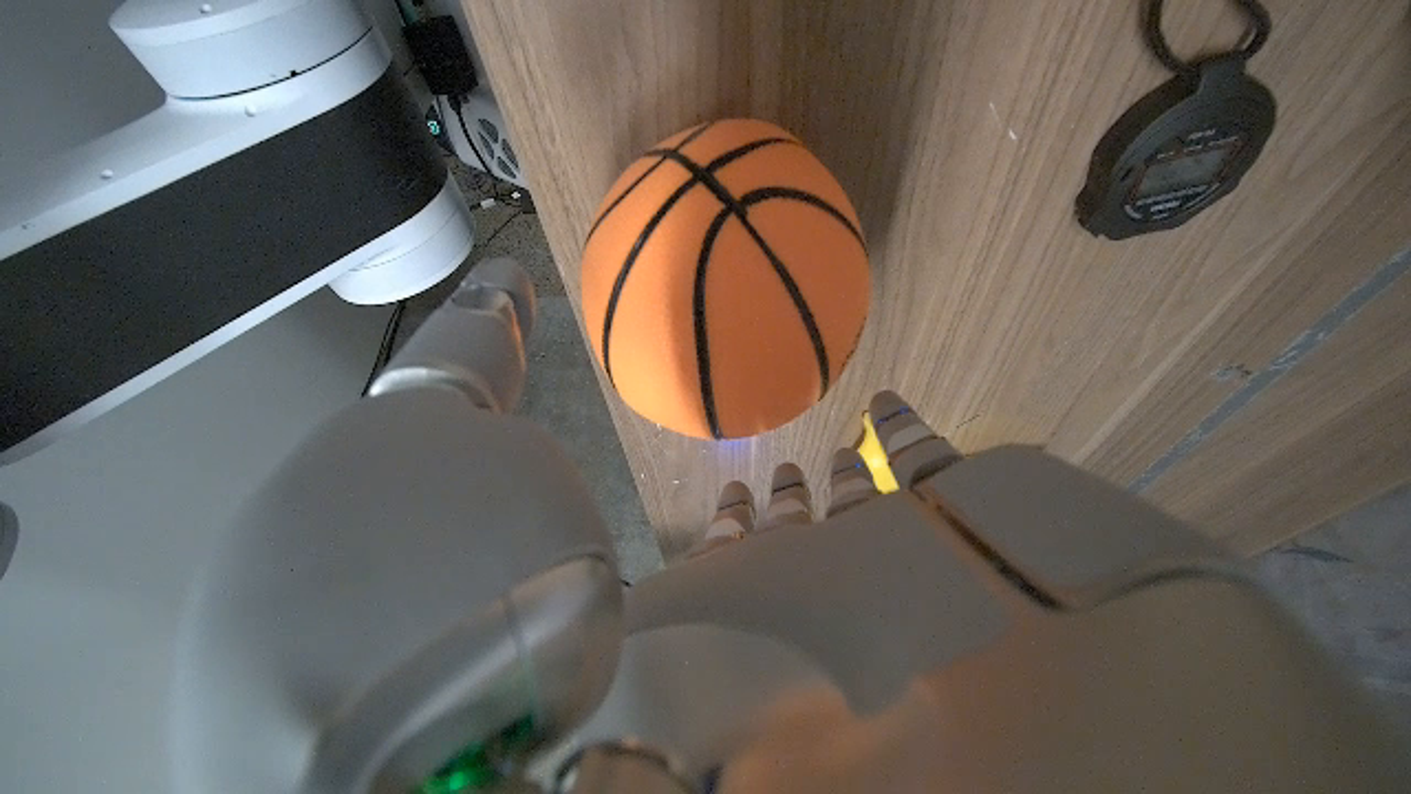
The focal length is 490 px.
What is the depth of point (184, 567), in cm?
86.9
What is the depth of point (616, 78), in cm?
20.0
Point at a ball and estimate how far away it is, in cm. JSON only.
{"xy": [722, 250], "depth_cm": 15.3}
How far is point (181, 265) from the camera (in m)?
0.360
